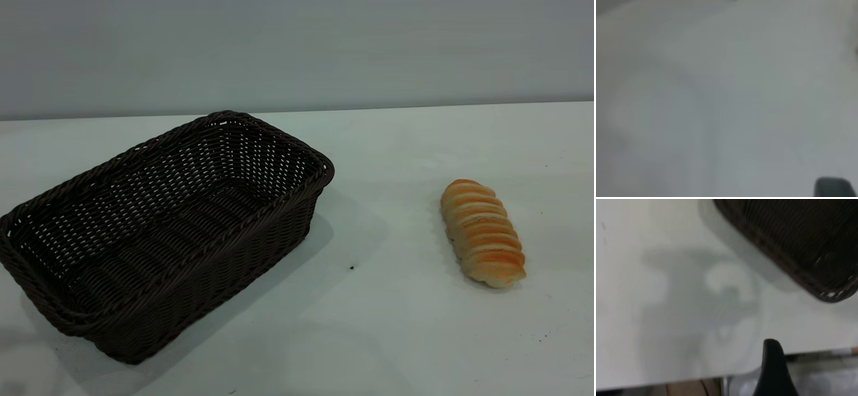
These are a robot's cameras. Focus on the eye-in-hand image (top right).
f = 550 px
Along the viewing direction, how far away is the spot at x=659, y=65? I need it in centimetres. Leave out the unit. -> 47.0
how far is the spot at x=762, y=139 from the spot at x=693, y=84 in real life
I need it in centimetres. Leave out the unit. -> 7.6
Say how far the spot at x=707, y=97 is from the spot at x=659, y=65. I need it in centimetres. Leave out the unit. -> 5.3
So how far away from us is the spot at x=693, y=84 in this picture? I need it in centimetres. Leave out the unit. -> 45.9
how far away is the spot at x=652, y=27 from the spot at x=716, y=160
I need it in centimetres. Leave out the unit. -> 13.4
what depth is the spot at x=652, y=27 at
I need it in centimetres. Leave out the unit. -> 48.3
